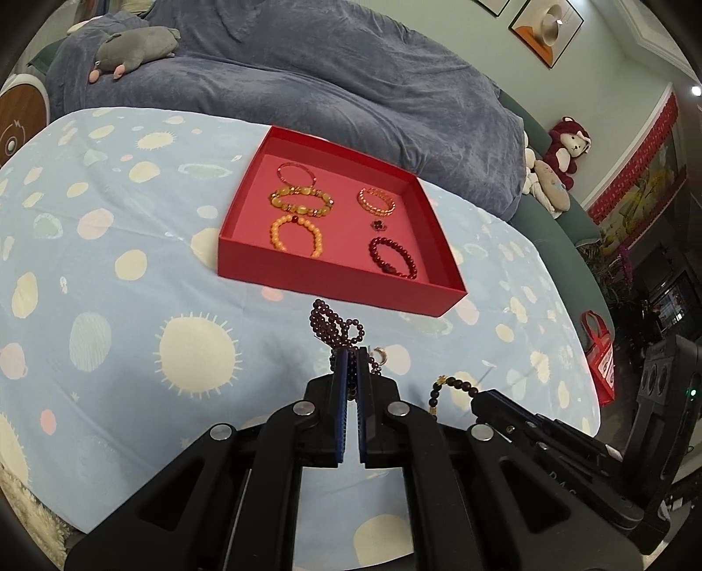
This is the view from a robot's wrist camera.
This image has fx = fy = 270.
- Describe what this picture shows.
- A black gripper reaches over a table with a light blue patterned cloth, where a dark string of beads lies near an open red box of bracelets, with a covered couch and plush toys behind.
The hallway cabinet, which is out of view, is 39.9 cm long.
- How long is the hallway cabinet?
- 39.9 cm
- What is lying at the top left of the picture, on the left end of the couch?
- It is a grey stuffed toy with pinkish feet.
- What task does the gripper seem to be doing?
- It seems to be picking up beaded jewelry, probably to put it with the other pieces in the box.
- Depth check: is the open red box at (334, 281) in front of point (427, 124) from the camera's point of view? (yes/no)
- yes
